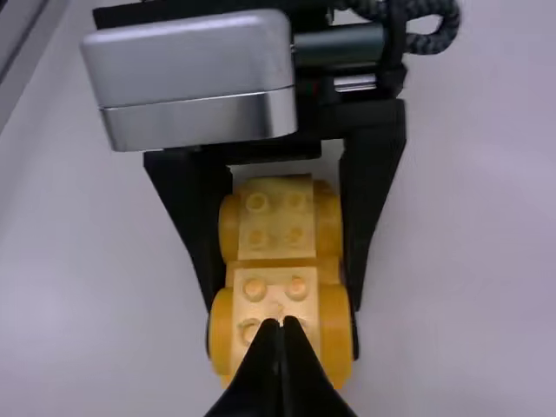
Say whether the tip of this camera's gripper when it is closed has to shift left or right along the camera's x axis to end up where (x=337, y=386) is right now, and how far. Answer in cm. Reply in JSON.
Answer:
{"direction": "right", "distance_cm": 2.2}

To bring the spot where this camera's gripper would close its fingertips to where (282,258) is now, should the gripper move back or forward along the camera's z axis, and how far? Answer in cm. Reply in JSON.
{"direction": "forward", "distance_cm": 4.3}

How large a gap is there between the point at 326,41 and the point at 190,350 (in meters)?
0.14

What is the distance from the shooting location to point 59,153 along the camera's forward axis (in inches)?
9.15

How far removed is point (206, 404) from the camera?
0.15 m

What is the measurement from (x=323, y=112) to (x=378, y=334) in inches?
4.01

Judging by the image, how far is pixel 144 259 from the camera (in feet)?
0.61

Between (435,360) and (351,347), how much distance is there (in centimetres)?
4.7

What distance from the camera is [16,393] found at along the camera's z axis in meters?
0.16

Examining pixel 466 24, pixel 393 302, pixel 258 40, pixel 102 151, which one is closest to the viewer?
pixel 258 40

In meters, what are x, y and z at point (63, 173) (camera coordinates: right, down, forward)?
(-0.142, -0.026, 0.223)

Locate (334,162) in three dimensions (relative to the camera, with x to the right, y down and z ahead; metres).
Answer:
(0.033, -0.030, 0.204)

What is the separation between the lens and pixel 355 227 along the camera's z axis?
0.13 metres

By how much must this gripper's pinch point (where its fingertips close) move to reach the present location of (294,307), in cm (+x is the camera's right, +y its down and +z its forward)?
(0.5, 0.2, 3.6)

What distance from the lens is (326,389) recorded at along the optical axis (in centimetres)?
5.8

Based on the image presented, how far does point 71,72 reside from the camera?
0.27m

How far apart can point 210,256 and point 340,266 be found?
57 millimetres

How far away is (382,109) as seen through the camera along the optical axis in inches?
4.61

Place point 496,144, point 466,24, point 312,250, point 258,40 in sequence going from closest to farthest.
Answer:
point 258,40 < point 312,250 < point 496,144 < point 466,24

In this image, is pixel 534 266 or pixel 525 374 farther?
pixel 534 266

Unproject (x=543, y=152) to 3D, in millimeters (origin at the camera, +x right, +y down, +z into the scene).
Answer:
(150, -34, 191)

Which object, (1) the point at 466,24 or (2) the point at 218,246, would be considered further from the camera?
(1) the point at 466,24

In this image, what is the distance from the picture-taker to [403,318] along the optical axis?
0.516 feet

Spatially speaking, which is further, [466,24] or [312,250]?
[466,24]

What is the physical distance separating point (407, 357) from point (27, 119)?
0.30 meters

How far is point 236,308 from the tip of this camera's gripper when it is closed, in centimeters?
4.3

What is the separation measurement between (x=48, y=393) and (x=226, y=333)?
9.9 cm
